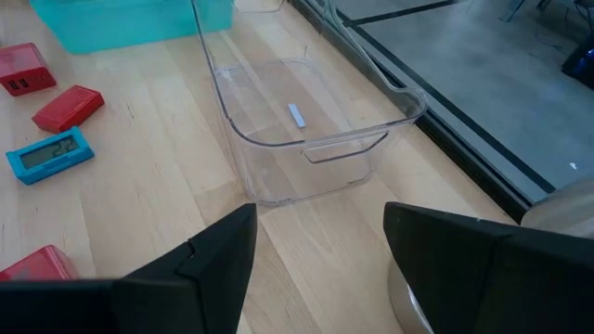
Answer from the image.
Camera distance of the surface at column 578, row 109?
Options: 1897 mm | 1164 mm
1897 mm
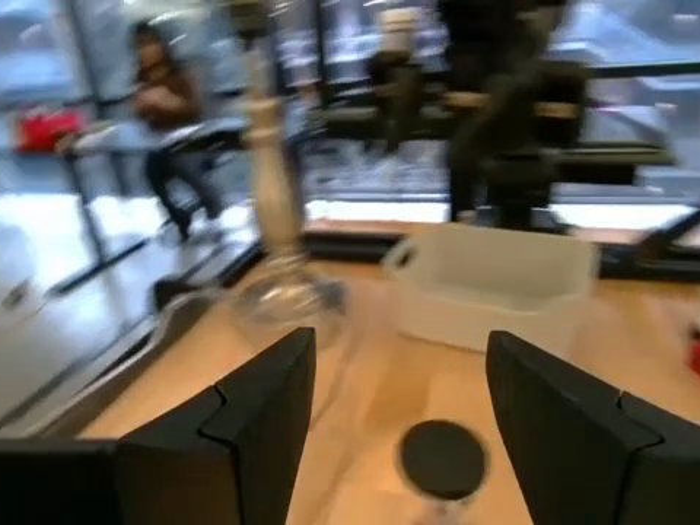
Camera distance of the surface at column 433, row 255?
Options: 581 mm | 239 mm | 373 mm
581 mm
